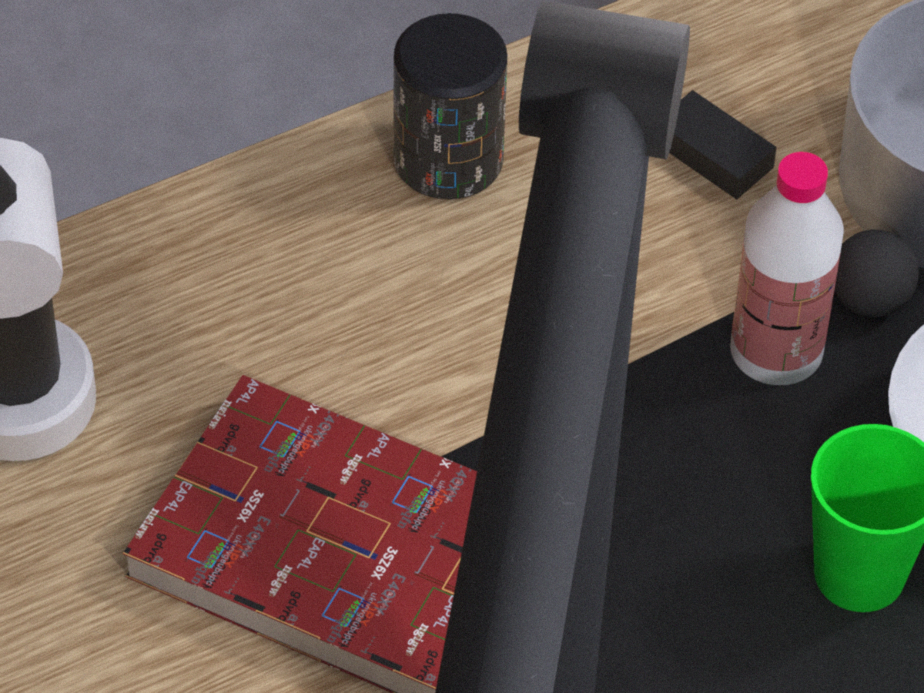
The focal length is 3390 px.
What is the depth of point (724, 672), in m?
2.048
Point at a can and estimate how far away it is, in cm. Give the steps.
Position in the image: (449, 105)
Edges: (450, 13), (450, 199)
Apparent size = 199 - 13 = 186 px
True size ≈ 12.6 cm
Depth = focal length × true size / apparent size = 3390 × 12.6 / 186 = 229.6 cm
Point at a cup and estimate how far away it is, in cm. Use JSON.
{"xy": [869, 497], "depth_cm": 207.8}
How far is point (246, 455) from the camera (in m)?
2.107
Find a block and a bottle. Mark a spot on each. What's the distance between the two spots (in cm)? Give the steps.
Block: at (720, 146), depth ≈ 227.3 cm
Bottle: at (787, 276), depth ≈ 209.0 cm
Difference across the image ≈ 9.4 cm
Depth difference = 227.3 - 209.0 = 18.3 cm
Total distance = √(difference across the image² + depth difference²) = √(9.4² + 18.3²) = 20.6 cm
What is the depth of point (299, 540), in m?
2.069
